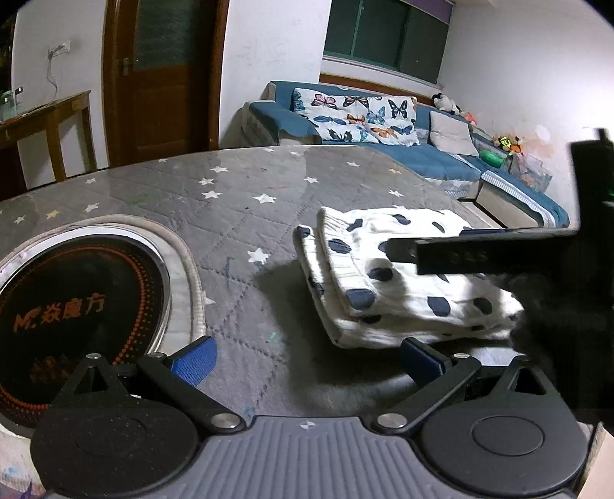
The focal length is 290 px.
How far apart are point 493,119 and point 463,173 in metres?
1.293

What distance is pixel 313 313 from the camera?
219 millimetres

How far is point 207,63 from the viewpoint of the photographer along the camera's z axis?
5.333 feet

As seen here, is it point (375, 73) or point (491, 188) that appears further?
point (375, 73)

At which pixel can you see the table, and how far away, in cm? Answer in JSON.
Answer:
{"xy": [238, 215], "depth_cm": 31.3}

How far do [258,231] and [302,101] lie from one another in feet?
6.011

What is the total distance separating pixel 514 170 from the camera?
2.143 meters

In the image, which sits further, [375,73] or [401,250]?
[375,73]

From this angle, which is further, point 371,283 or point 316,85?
point 316,85

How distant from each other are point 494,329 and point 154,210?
38.1 cm

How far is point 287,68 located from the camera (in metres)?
1.731

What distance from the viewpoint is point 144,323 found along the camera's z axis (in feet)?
0.625

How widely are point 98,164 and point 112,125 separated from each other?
1.005ft

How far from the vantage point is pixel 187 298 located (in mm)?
214

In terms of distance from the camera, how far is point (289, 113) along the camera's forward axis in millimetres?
1424

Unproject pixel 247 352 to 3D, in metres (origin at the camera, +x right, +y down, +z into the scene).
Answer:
(-0.042, 0.057, 0.184)

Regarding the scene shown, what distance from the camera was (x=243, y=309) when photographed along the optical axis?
212 mm

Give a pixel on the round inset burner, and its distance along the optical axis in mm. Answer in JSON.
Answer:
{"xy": [77, 303], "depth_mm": 188}

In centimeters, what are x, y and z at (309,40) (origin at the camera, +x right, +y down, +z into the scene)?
(-0.5, -169.2, 162.9)
